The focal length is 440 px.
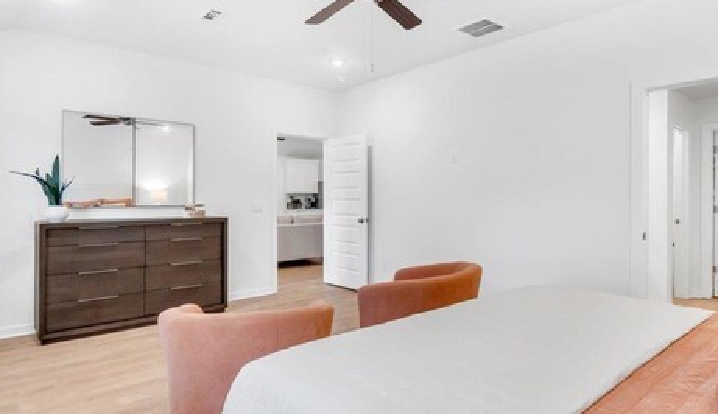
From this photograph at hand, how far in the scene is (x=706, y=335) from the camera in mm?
1759

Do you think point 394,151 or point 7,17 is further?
point 394,151

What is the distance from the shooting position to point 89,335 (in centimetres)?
381

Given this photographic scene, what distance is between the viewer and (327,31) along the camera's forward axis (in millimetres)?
3905

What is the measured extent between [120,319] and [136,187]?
131cm

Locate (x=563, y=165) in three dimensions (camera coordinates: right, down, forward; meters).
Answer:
(1.74, -0.35, 3.70)

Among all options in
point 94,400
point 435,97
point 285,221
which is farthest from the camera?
point 285,221

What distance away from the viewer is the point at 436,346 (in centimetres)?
159

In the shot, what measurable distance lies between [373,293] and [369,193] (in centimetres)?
288

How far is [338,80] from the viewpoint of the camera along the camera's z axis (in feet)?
17.8

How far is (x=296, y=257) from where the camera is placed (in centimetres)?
769

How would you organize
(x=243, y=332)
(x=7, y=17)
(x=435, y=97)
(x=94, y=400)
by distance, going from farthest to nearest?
(x=435, y=97) → (x=7, y=17) → (x=94, y=400) → (x=243, y=332)

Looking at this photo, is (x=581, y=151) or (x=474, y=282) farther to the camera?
(x=581, y=151)

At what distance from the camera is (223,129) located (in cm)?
506

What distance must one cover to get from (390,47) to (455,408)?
149 inches

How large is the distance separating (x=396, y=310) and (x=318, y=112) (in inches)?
147

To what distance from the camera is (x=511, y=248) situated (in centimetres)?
409

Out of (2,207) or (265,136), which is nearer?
(2,207)

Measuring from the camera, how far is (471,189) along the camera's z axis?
4.42m

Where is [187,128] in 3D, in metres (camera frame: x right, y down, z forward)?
(-1.84, -0.85, 4.81)

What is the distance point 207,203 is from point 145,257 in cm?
103

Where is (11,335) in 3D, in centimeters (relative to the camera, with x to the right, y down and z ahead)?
(-295, 109, 388)

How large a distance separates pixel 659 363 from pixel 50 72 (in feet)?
16.0
